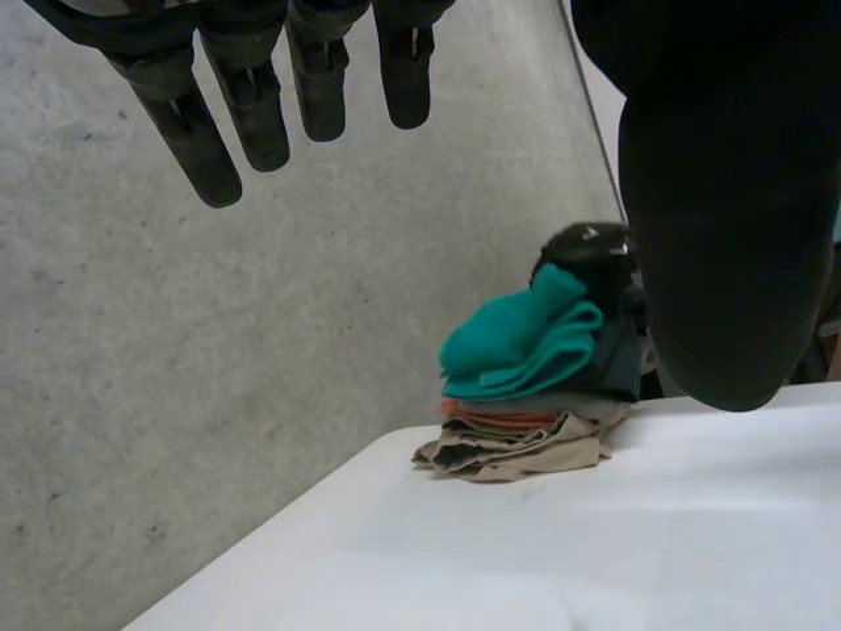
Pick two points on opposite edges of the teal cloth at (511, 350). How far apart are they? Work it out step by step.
Physical size: about 21.8 cm
Endpoints: (443, 394), (588, 301)
Apparent size = sqrt((588 - 443)^2 + (394 - 301)^2) = 172 px
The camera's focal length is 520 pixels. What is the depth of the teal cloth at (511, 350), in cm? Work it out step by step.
Depth = focal length * physical size / apparent size = 520 * 21.8 / 172 = 65.9 cm
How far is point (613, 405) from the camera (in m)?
0.600
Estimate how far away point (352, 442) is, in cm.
89.9
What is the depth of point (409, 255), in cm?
113.4
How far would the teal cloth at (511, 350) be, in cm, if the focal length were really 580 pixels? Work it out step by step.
Depth = focal length * physical size / apparent size = 580 * 21.8 / 172 = 73.5 cm
